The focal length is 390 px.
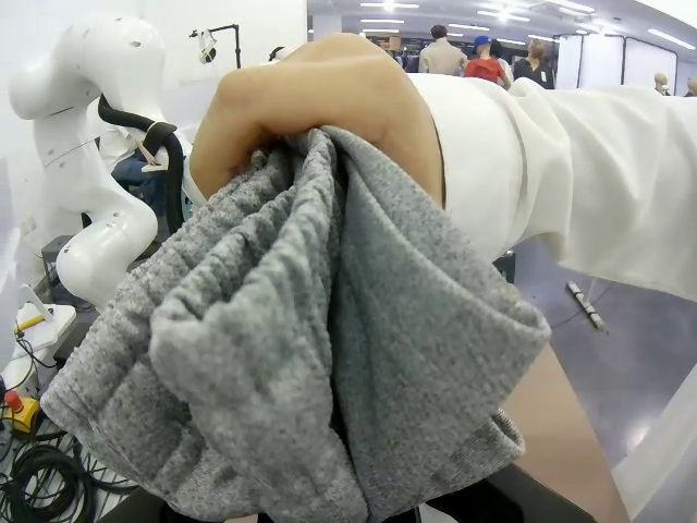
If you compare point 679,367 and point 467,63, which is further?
point 467,63

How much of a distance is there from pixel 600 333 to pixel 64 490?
2.485m

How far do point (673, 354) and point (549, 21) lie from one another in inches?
203.09

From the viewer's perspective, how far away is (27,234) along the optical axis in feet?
7.350

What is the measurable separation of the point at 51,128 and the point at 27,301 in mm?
529

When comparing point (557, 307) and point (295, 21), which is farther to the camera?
point (295, 21)

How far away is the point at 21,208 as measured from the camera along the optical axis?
2.158 metres

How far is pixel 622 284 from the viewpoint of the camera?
2400 millimetres

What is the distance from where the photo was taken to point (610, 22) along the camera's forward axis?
146.23 inches

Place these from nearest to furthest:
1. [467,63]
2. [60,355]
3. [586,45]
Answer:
[60,355] → [467,63] → [586,45]

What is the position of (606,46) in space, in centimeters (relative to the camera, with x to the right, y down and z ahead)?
(354.2, -313.2, 396.7)

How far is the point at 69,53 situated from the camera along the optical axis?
1.425ft

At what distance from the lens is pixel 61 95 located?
479 mm

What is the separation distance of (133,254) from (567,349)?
206.5 cm

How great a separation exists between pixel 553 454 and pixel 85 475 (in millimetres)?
806

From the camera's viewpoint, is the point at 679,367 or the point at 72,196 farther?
the point at 679,367

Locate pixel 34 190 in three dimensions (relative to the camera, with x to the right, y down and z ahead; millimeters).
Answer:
(-2418, -638, 2292)

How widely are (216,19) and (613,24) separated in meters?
5.007

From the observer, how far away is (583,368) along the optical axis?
1763 millimetres

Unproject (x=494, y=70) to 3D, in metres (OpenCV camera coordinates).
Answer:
(1.432, -1.996, 3.349)

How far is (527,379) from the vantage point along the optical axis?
24.17 inches

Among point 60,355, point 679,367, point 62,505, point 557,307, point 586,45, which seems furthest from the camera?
point 586,45

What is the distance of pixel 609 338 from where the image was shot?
1946 mm
